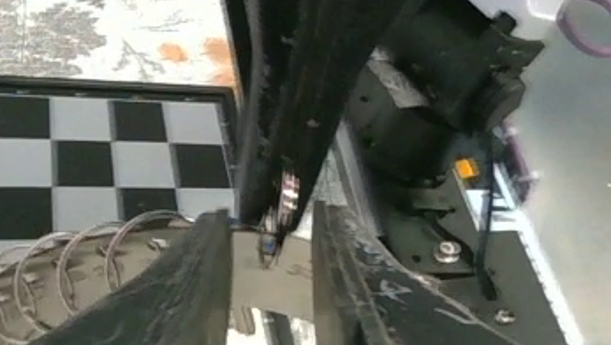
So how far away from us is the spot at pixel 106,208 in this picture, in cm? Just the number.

42.4

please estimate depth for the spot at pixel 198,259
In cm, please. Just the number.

12.2

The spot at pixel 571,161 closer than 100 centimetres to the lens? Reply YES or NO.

YES

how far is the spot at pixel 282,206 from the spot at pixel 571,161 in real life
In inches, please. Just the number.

19.9

